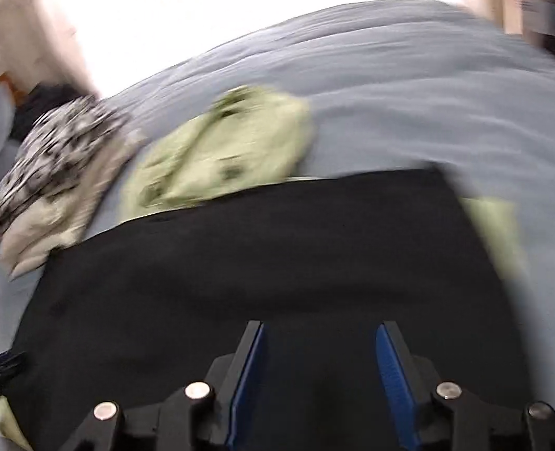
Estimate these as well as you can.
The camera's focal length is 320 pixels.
The actual distance between the spot at (146, 300) and the spot at (525, 165) is close to 381 millimeters.
The actual distance between the spot at (463, 169) and the spot at (365, 45) is close to 434 millimeters.
Comparing the spot at (365, 45) and the spot at (525, 165), the smaller distance from the camera belongs to the spot at (525, 165).
distance from the spot at (313, 80) to the spot at (113, 217) is roughly 393 millimeters
